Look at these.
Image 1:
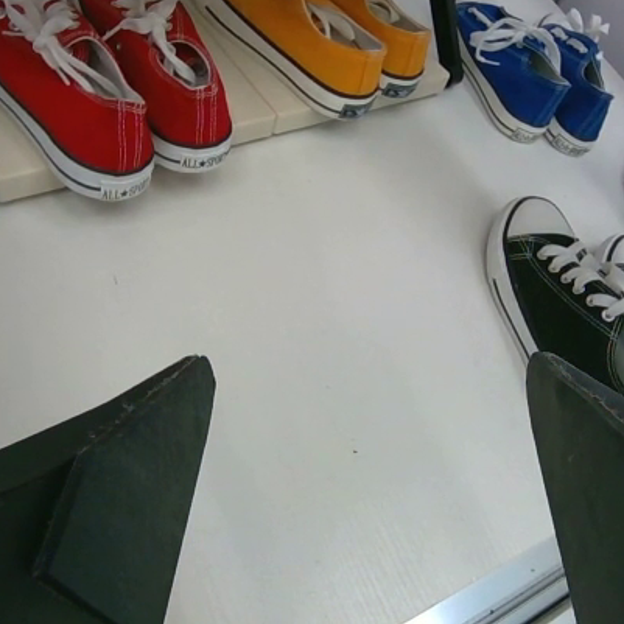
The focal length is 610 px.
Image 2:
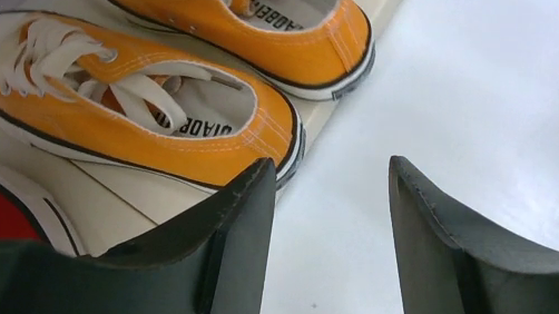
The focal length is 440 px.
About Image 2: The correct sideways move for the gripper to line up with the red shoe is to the left.
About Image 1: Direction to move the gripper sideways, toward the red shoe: left.
